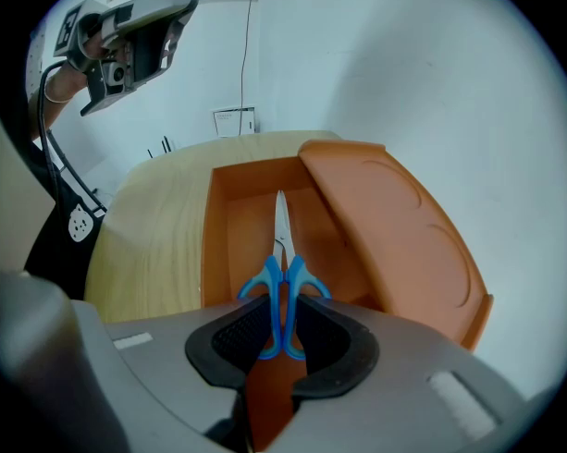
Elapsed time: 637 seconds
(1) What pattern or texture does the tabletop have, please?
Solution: Light wood grain
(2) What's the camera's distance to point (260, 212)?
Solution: Point (260, 212) appears at a camera distance of 18 cm.
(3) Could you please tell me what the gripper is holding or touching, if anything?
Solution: Blue-handled scissors
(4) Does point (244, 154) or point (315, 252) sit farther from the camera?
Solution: Of point (244, 154) and point (315, 252), the more remote from the camera is point (244, 154).
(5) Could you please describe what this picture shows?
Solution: A gripper holds a pair of scissors with blue handles over an open orange box on a light wooden table, with another handheld device visible at the upper left.
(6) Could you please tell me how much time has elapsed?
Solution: The elapsed time is 637 seconds.
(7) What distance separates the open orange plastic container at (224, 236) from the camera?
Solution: The estimated depth of the open orange plastic container at (224, 236) from the camera is 15 cm.
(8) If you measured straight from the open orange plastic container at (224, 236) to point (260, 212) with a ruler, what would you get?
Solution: As the crow flies, the open orange plastic container at (224, 236) to point (260, 212) is 6 cm.
